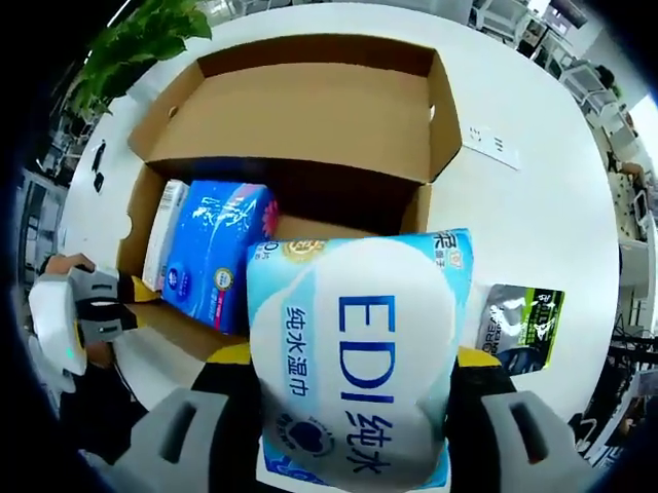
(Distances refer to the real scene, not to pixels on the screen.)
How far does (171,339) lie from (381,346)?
29.7 centimetres

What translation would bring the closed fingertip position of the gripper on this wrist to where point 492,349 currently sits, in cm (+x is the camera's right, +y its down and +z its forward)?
(15.6, 5.5, 5.3)

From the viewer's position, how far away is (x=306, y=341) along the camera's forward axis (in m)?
0.069

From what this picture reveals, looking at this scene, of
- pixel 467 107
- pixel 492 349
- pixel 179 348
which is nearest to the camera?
pixel 492 349

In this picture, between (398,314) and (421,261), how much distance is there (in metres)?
0.018

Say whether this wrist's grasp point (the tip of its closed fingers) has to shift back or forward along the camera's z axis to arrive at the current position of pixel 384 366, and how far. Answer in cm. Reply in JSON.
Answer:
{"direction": "back", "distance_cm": 6.5}

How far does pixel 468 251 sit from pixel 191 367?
313 mm

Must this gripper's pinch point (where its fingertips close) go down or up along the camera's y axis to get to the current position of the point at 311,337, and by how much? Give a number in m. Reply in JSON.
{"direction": "up", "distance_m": 0.026}

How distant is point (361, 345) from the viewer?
0.212 feet

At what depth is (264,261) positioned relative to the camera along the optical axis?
76 mm

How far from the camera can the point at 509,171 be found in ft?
0.711

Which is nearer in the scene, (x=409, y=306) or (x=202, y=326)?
(x=409, y=306)

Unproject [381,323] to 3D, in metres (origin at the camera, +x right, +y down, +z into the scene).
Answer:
(0.012, 0.022, 0.064)

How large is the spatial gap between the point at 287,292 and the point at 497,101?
0.435 metres

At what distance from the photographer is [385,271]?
6.6cm

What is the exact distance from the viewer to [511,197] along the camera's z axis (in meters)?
0.211

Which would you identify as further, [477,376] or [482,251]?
[482,251]

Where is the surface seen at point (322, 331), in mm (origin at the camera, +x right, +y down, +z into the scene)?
(-7, 26, 68)

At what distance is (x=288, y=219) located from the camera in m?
0.214

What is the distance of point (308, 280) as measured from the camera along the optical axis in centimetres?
7.1

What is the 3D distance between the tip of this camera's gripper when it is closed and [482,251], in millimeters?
172

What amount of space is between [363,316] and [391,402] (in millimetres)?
33

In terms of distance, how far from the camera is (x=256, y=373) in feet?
0.237

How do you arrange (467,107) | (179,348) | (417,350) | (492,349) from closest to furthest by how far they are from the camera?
(417,350)
(492,349)
(179,348)
(467,107)

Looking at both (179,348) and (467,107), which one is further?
(467,107)

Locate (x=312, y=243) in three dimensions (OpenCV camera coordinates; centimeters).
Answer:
(-1.1, -0.3, 7.6)

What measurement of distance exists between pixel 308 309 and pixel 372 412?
0.044 metres
